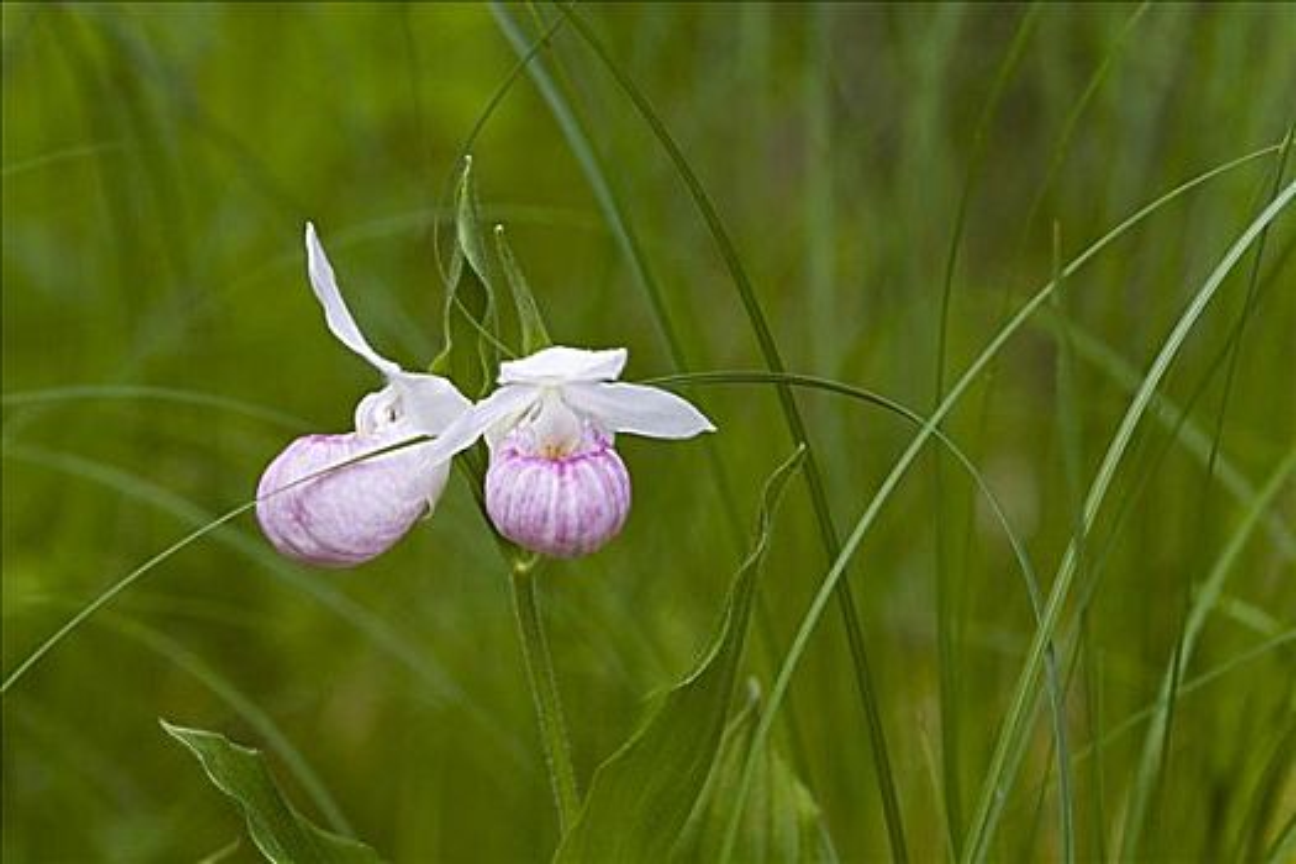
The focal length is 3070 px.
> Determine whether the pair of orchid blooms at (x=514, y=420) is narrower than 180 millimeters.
Yes.
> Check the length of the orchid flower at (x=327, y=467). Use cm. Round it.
8 centimeters.
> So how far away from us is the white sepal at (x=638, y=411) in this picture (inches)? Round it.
28 inches.
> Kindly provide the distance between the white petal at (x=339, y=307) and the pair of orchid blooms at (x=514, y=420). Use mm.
49 millimeters.
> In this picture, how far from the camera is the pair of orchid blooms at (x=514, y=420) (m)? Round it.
0.71 meters.
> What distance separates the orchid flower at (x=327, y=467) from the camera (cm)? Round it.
69 centimeters.
